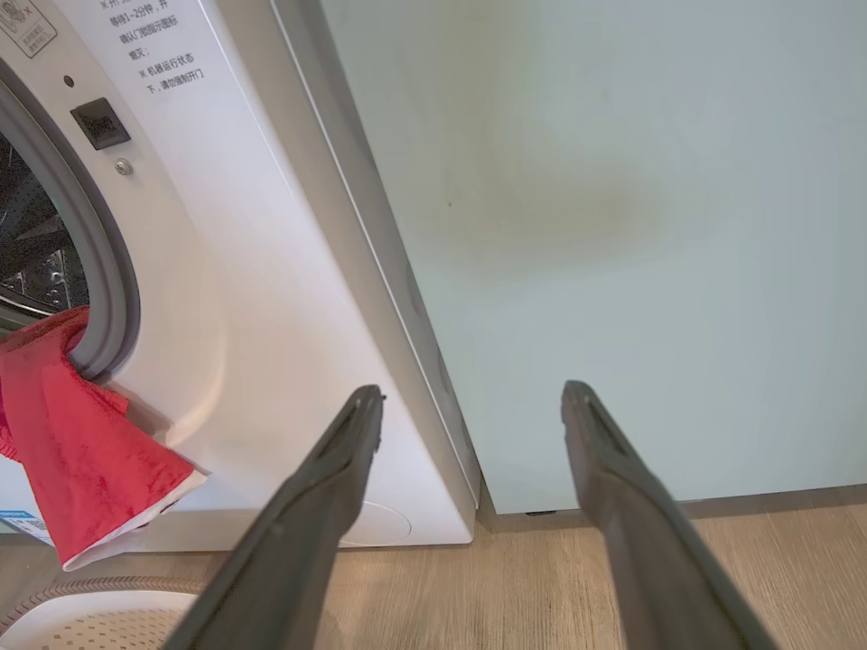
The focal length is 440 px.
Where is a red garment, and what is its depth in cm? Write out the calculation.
Pixel: (101, 470)
Endpoints: (9, 335), (129, 519)
Span in pixels = sqrt((129 - 9)^2 + (519 - 335)^2) = 220 px
Physical span: about 18.9 cm
Depth = focal length * physical span / span in pixels = 440 * 18.9 / 220 = 37.8 cm
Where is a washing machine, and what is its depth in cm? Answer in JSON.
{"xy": [133, 165], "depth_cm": 23.2}
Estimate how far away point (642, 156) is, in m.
0.21
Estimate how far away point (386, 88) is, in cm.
19.1
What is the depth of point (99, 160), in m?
0.23
